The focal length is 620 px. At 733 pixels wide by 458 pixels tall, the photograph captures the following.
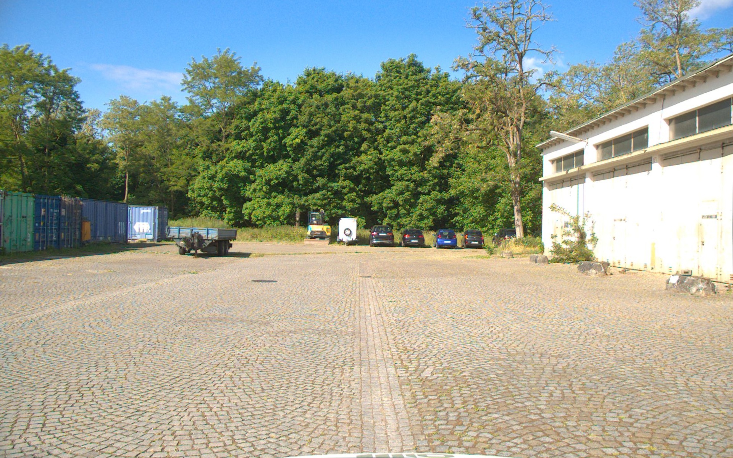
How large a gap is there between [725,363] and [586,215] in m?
19.3

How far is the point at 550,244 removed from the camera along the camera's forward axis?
31971mm

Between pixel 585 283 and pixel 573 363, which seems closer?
pixel 573 363

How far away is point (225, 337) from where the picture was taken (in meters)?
8.57

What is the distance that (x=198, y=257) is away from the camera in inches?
1197

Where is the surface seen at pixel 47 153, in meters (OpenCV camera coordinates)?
(-29.82, -6.29, 56.56)

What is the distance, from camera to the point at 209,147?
63.8 m

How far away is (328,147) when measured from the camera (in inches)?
2404

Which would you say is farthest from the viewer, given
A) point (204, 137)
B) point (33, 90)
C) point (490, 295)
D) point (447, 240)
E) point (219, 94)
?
point (204, 137)

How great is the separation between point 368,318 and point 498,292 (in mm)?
5099

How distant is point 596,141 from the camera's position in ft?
83.7

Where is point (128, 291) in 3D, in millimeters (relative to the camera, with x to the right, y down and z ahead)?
(-6008, 1558, 15151)

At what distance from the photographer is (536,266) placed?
24.6 m

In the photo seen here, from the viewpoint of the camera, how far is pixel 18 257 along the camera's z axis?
2486 centimetres

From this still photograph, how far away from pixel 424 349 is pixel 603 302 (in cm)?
623

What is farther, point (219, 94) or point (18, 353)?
point (219, 94)

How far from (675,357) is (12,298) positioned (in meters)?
12.4

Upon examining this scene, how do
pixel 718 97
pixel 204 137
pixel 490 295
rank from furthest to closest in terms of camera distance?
1. pixel 204 137
2. pixel 718 97
3. pixel 490 295

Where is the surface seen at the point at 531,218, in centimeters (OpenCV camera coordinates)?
(1501, -57, 5833)

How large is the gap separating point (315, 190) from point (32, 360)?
5535 centimetres

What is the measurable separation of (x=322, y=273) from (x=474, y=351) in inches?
556

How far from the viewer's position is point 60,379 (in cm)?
604

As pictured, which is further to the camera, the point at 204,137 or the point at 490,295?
the point at 204,137
